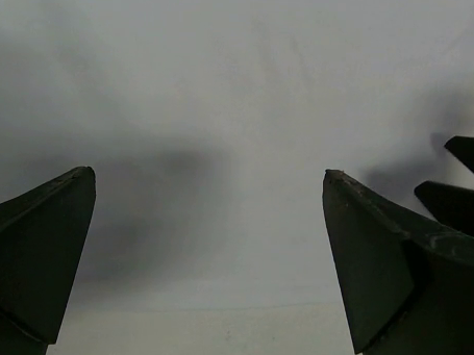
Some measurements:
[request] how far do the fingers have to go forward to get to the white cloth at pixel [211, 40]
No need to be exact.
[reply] 9 centimeters
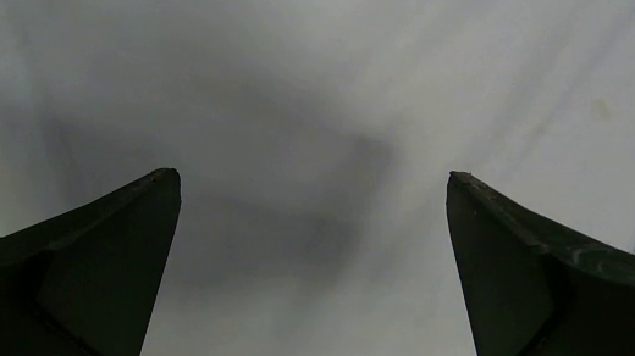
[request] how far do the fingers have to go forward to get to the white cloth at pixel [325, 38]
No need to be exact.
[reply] 5 centimeters
